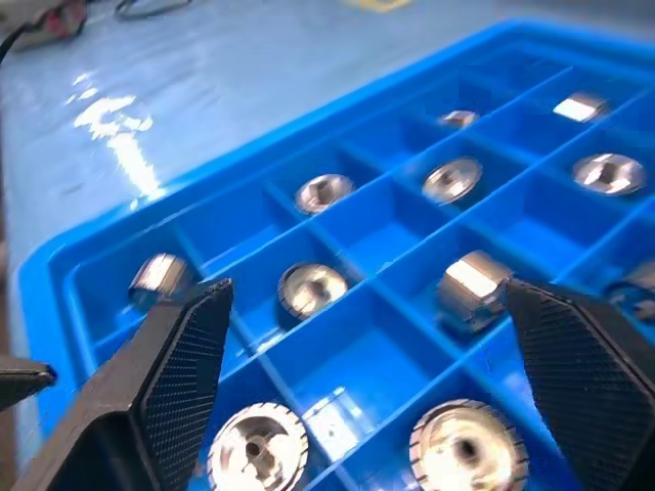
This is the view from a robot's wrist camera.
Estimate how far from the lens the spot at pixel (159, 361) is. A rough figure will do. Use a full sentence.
The camera is separated from the spot at pixel (159, 361) by 7 cm.

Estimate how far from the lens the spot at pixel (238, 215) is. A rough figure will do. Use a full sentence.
The camera is separated from the spot at pixel (238, 215) by 23 cm.

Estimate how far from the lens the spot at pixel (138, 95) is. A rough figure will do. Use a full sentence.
The camera is separated from the spot at pixel (138, 95) by 44 cm.

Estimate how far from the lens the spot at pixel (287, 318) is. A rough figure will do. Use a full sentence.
The camera is separated from the spot at pixel (287, 318) by 18 cm.

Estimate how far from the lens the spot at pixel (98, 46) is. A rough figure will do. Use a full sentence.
The camera is separated from the spot at pixel (98, 46) by 59 cm.

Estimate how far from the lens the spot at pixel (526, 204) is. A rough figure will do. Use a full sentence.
The camera is separated from the spot at pixel (526, 204) by 22 cm.

